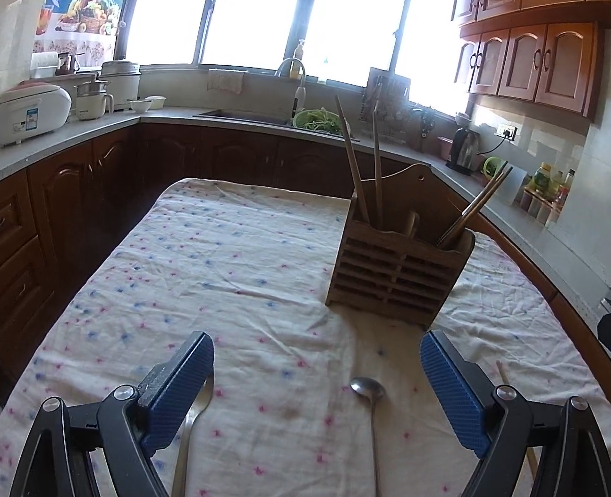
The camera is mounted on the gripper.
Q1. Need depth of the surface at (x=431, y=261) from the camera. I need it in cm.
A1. 30.2

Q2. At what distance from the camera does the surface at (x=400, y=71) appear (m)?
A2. 1.664

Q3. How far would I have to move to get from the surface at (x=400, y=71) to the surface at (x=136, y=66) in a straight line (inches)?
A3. 67.1

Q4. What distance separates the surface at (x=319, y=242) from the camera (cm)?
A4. 49.1

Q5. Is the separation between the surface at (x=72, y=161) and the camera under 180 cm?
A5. Yes

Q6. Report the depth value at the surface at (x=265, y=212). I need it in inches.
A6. 21.6

